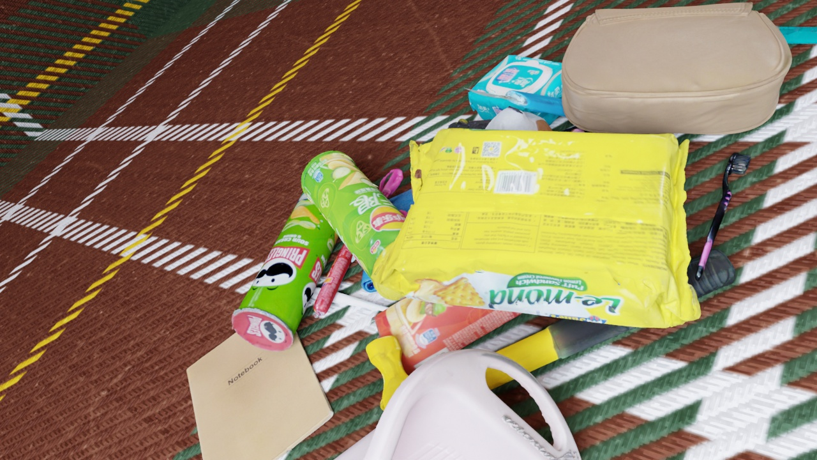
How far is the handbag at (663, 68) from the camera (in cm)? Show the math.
Edges: (562, 65), (791, 65)
Real span across the line of sight ≈ 23.5 cm
Apparent span = 791 - 562 = 229 px
Focal length ≈ 590 px
Distance from the camera = focal length · real span / apparent span = 590 · 23.5 / 229 = 60.5 cm
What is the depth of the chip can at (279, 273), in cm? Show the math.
Edges: (324, 218), (251, 344)
Real span across the line of sight ≈ 17.6 cm
Apparent span = √((324 - 251)² + (344 - 218)²) = 146 px
Distance from the camera = focal length · real span / apparent span = 590 · 17.6 / 146 = 71.1 cm
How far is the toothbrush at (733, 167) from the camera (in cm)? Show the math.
Edges: (742, 153), (696, 279)
Real span across the line of sight ≈ 11.3 cm
Apparent span = √((742 - 696)² + (279 - 153)²) = 134 px
Distance from the camera = focal length · real span / apparent span = 590 · 11.3 / 134 = 49.8 cm
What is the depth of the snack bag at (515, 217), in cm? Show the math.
Edges: (376, 262), (688, 269)
Real span across the line of sight ≈ 25.5 cm
Apparent span = √((688 - 376)² + (269 - 262)²) = 312 px
Distance from the camera = focal length · real span / apparent span = 590 · 25.5 / 312 = 48.2 cm
